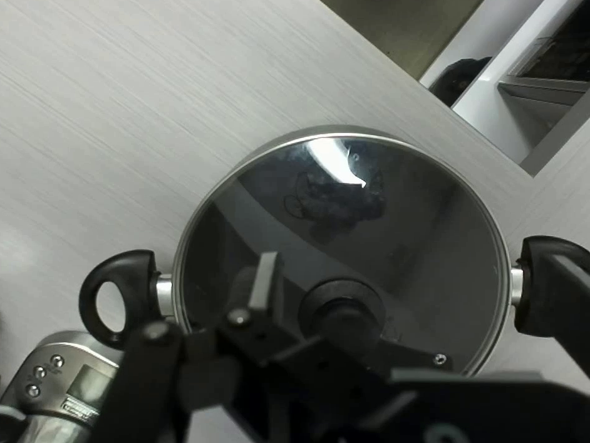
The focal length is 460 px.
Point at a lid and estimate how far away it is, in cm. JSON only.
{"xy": [373, 221], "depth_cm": 33.7}
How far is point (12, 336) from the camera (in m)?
0.480
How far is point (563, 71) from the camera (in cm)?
61.4
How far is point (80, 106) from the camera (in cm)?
40.3
